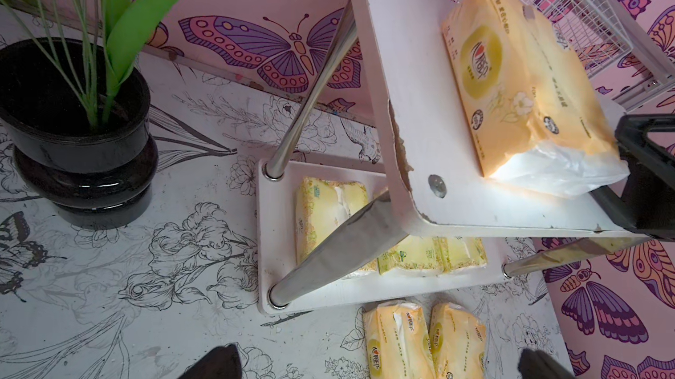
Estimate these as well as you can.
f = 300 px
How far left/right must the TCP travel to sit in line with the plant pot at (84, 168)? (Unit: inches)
Left 9.7 in

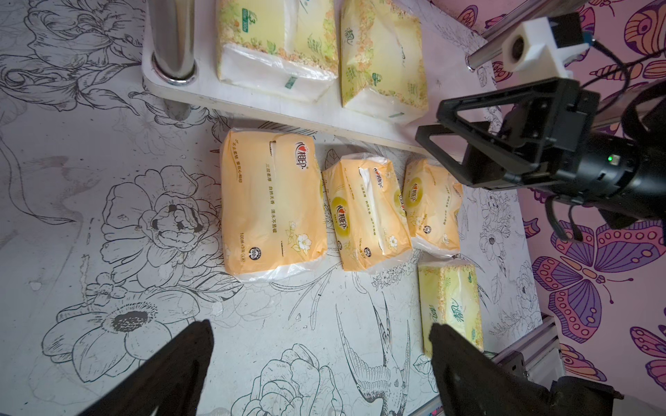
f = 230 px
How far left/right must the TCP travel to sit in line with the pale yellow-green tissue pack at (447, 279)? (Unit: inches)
Right 7.2 in

